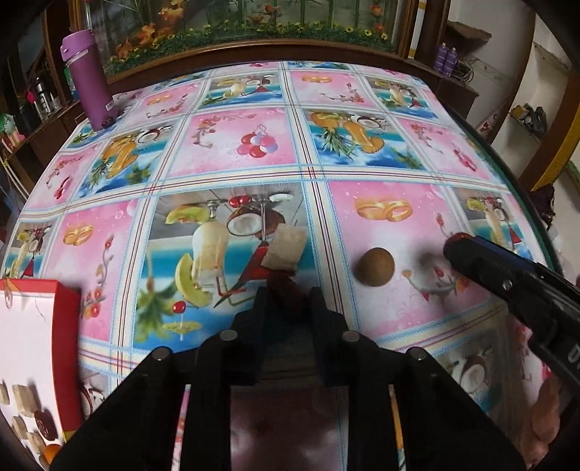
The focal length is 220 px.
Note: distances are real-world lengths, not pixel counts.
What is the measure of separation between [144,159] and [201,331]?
0.651ft

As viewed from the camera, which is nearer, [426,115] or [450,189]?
[450,189]

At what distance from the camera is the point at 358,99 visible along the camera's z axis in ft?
0.963

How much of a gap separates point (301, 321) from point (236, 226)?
7.9 cm

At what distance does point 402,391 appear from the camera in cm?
5.8

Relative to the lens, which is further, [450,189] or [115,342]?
[450,189]

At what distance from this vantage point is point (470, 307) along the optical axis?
124 mm

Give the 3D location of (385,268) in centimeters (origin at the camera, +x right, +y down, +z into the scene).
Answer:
(5.7, 1.7, 12.0)

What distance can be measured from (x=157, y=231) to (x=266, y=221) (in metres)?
0.087

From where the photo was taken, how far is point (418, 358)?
0.201ft

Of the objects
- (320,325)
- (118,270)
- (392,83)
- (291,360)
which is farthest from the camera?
(392,83)

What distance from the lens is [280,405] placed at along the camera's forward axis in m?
0.096

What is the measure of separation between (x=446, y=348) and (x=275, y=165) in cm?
20.1

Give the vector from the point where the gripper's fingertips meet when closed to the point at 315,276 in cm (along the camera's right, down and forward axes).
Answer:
(1.8, -1.1, 0.7)

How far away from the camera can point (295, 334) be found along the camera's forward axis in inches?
4.65

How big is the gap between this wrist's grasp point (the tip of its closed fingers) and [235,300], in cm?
3.1

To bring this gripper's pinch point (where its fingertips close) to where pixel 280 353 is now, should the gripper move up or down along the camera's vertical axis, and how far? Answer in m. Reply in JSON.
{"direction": "down", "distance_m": 0.029}

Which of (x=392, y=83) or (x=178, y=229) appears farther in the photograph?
(x=392, y=83)

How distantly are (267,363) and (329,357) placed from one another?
0.174 ft

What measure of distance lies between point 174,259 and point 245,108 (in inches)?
8.71

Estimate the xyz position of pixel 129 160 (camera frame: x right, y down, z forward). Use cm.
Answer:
(-18.7, -9.2, 20.3)

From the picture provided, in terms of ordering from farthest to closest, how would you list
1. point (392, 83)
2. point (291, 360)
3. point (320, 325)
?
point (392, 83), point (291, 360), point (320, 325)

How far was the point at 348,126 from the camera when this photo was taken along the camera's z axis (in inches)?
9.36

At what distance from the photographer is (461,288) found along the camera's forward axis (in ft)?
0.435

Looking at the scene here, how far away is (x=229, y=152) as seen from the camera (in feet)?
0.662

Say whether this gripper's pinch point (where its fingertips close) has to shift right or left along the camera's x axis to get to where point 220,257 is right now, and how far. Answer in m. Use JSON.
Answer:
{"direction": "left", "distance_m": 0.044}

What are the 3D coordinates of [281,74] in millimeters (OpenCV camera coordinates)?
(-11, -294, 321)
